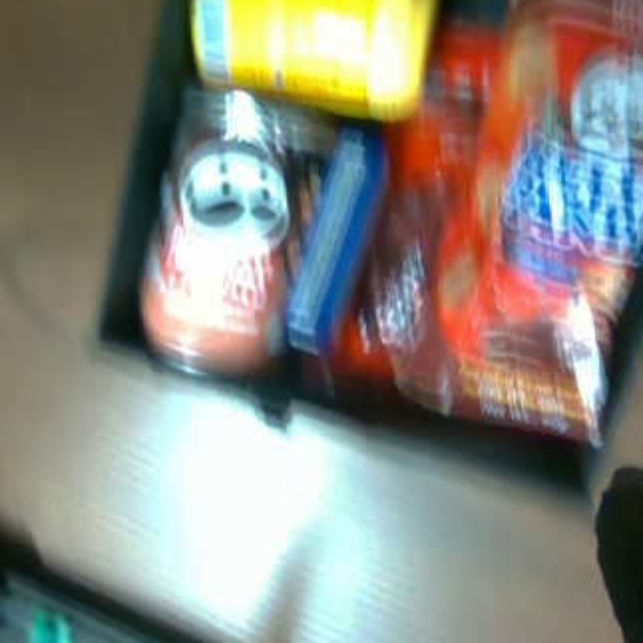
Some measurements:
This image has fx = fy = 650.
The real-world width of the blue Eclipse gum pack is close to 0.02 metres.
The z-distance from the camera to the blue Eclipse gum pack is 0.25 metres.
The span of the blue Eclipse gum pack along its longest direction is 0.09 metres.
